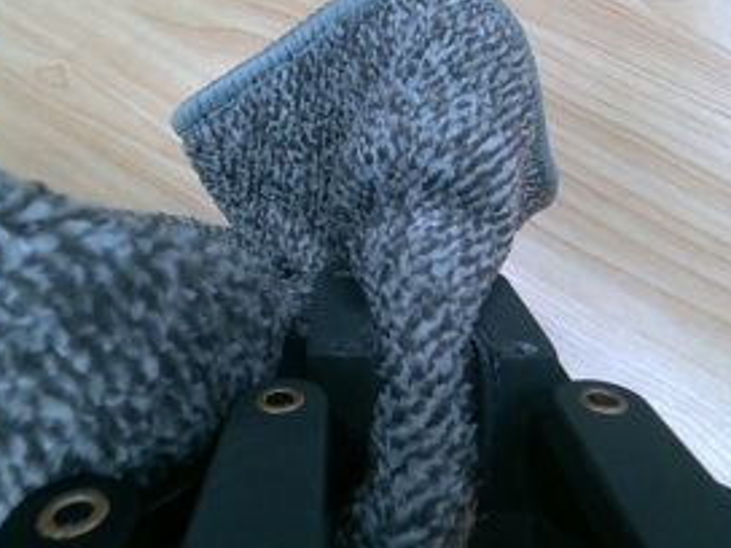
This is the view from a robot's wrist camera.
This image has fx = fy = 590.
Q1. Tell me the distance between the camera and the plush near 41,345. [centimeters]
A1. 6.8 cm

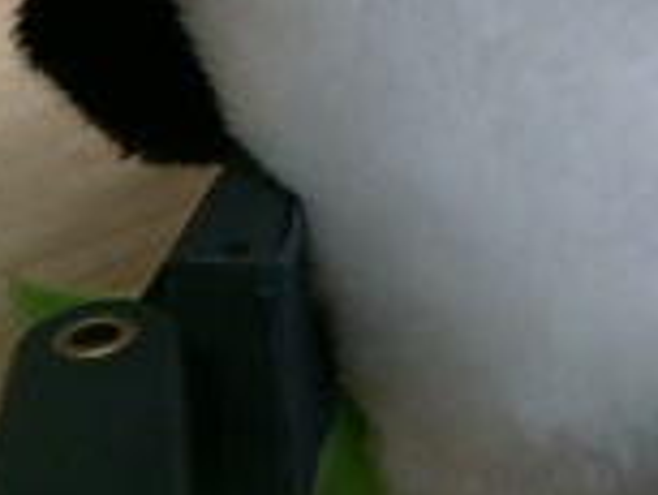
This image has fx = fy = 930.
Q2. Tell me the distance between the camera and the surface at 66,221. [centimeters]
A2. 16.1 cm

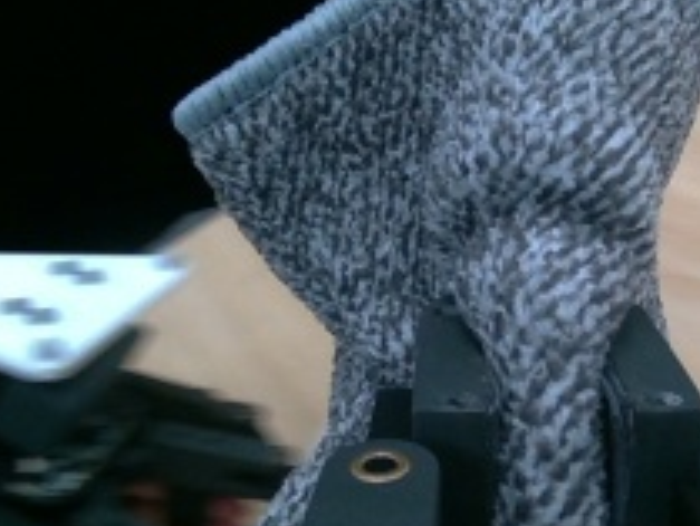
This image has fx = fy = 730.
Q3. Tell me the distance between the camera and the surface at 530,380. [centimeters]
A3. 7.7 cm

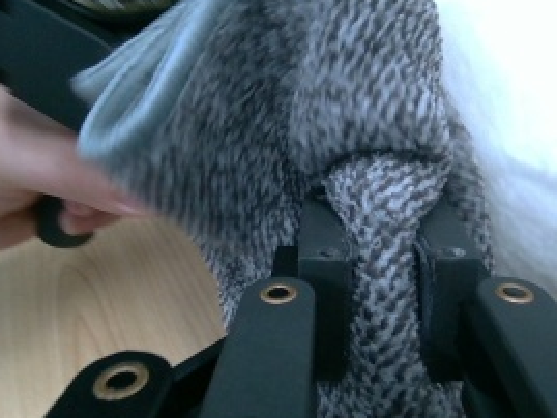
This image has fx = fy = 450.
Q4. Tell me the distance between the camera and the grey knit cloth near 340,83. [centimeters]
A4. 8.3 cm

